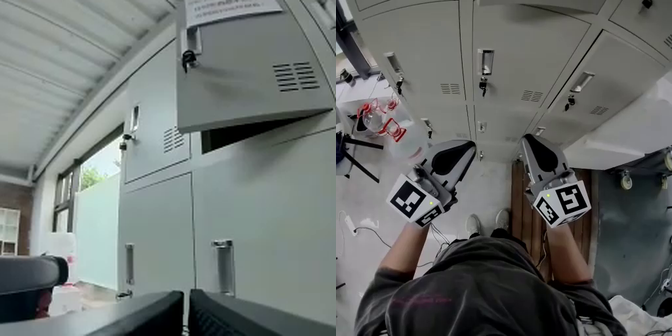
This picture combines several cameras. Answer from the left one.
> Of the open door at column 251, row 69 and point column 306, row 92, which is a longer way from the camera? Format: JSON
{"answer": "open door at column 251, row 69"}
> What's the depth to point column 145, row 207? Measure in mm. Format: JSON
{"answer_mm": 514}
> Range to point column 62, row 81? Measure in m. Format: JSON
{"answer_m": 2.129}
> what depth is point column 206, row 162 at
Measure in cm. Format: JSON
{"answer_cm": 40.8}
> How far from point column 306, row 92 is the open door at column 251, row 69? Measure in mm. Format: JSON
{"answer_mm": 101}
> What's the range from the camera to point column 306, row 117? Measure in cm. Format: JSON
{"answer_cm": 28.3}
